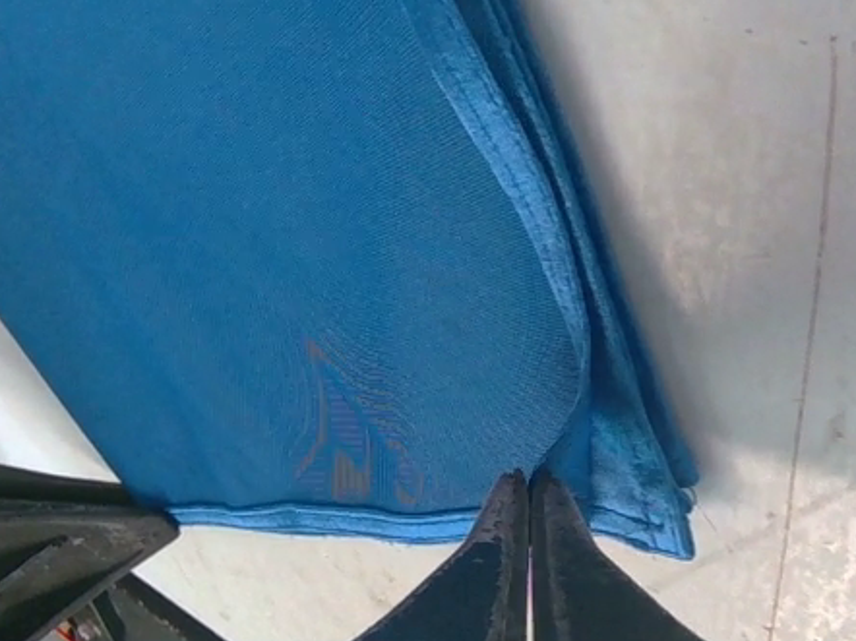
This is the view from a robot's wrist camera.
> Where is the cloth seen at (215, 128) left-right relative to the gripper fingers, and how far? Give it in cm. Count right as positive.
-6.8
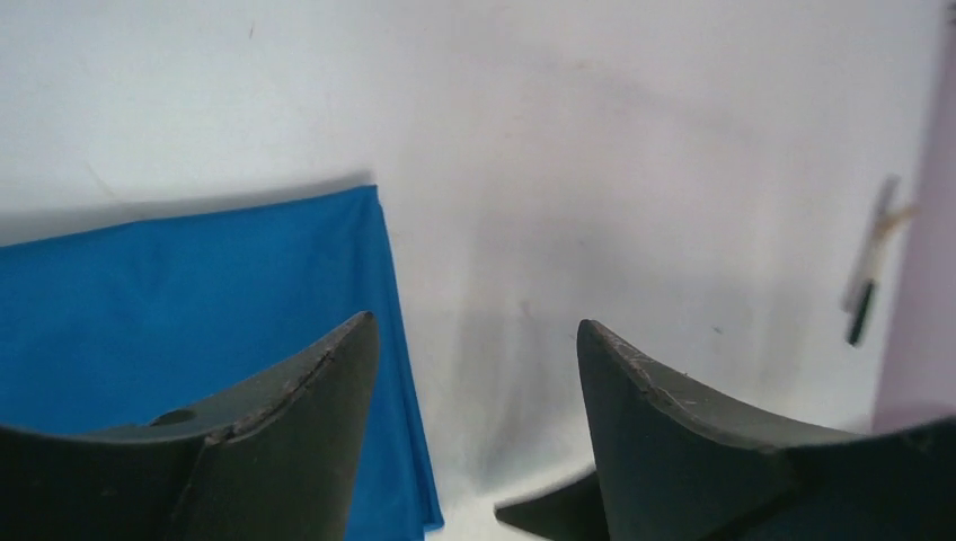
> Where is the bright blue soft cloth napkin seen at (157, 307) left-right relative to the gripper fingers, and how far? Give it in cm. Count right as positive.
-17.2
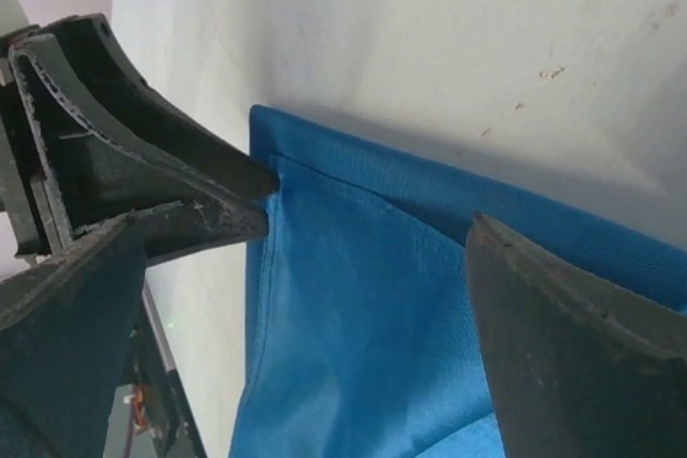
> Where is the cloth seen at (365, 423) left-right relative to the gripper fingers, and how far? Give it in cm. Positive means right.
+2.3
